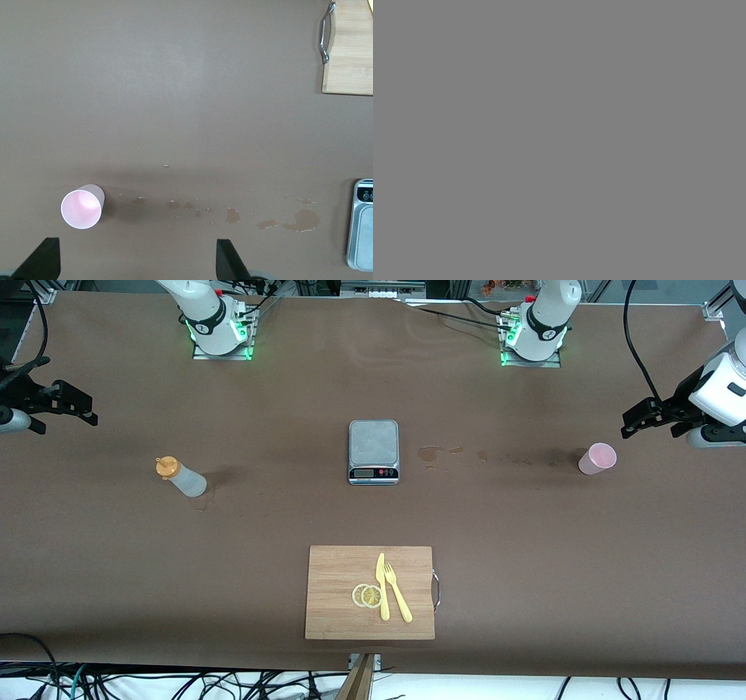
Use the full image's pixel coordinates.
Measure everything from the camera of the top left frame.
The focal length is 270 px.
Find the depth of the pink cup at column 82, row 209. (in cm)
56.1
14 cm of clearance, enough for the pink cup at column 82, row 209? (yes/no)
Yes
